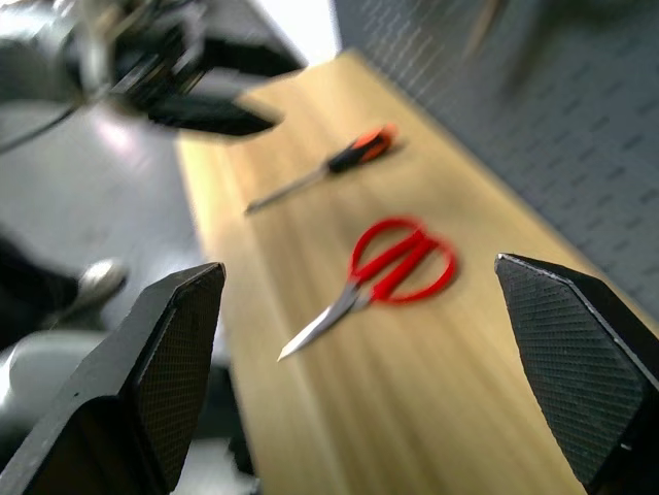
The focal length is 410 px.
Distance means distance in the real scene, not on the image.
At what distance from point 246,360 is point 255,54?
0.777ft

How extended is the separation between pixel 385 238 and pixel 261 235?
12.7cm

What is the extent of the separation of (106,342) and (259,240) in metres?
0.347

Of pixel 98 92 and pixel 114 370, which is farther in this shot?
pixel 98 92

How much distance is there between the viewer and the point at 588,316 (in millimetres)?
69

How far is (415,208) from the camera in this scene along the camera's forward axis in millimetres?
395

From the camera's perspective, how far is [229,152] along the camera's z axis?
519 millimetres

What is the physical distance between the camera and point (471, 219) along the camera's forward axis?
371 millimetres

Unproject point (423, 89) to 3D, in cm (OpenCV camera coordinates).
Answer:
(12.1, -19.4, 49.6)

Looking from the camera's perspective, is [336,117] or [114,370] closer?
[114,370]

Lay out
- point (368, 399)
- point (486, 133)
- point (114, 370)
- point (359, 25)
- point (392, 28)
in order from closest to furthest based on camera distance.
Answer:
point (114, 370), point (368, 399), point (486, 133), point (392, 28), point (359, 25)

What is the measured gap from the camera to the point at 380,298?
0.338 metres

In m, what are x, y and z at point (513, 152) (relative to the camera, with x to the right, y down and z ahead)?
(0.177, -0.090, 0.379)

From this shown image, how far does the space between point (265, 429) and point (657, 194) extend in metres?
0.306

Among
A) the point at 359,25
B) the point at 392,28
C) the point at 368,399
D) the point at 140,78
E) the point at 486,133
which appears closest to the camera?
the point at 140,78

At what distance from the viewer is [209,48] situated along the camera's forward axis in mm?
283

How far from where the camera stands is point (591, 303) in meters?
0.070

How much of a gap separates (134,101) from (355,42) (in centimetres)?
47.3

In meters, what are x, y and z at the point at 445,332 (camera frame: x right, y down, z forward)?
(0.092, 0.065, 0.309)

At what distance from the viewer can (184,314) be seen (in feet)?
0.250

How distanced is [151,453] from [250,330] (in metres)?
0.289

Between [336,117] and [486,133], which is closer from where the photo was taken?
[486,133]

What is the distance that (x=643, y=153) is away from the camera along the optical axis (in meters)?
0.253
